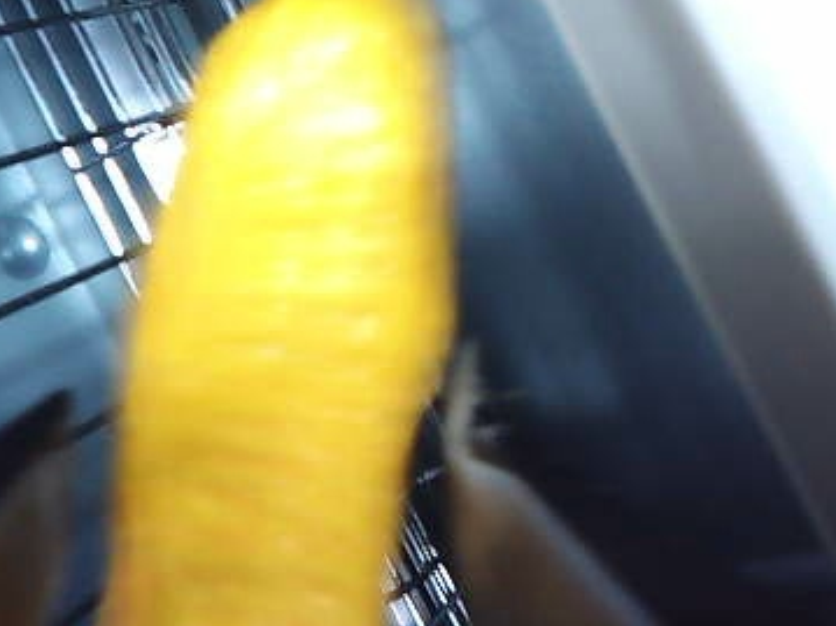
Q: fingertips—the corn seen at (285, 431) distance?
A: The straight-line distance between the gripper tips and the corn seen at (285, 431) is 1.8 centimetres.
